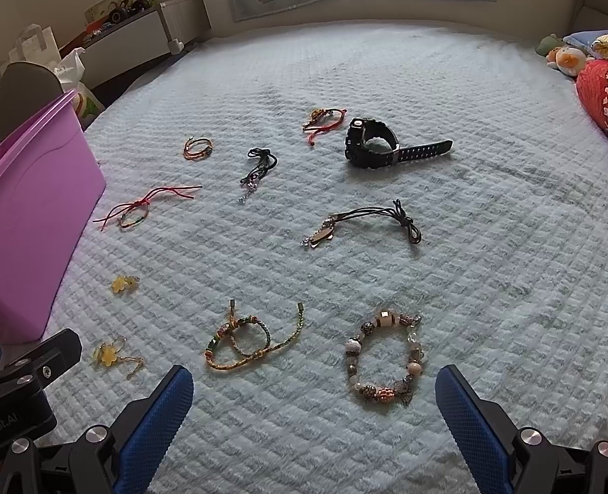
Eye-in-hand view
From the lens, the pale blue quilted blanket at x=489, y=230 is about 27 cm away.
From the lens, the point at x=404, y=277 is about 25 cm away.
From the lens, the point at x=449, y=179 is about 32 cm away.
